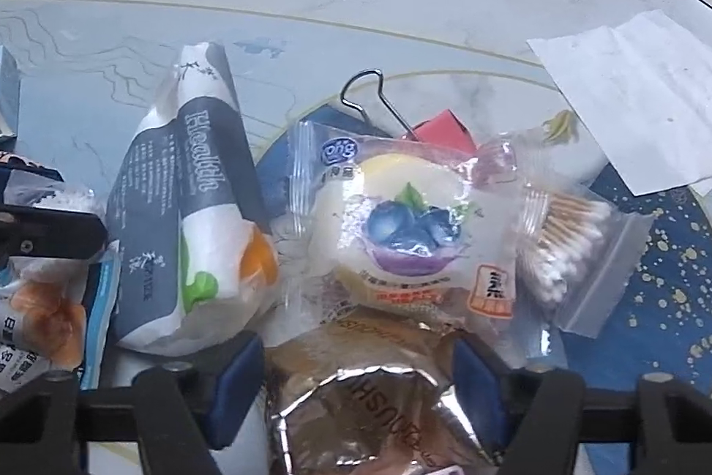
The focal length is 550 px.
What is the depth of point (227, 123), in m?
0.197
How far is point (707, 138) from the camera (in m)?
0.290
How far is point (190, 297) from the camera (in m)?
0.163
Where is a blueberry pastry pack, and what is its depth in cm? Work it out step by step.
Location: (407, 223)
Edge pixels: (396, 311), (409, 141)
Size in pixels = sqrt((409 - 396)^2 + (311 - 141)^2) = 170 px
Physical size: about 6.2 cm
Distance from the camera = focal length * physical size / size in pixels = 550 * 6.2 / 170 = 20.1 cm
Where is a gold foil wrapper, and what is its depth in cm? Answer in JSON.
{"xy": [362, 405], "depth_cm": 12.9}
